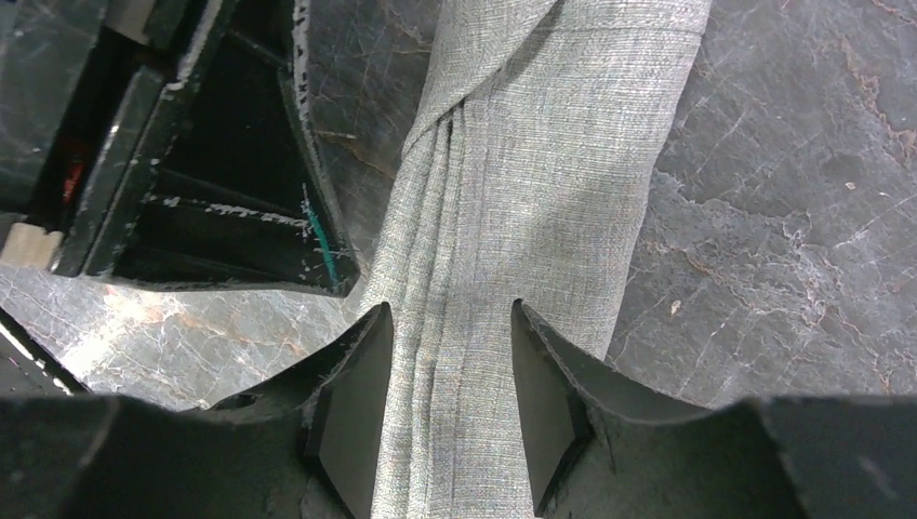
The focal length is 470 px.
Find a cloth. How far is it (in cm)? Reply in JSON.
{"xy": [558, 72], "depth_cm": 15.5}
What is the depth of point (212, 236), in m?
0.12
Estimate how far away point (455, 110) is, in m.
0.16
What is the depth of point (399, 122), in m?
0.17
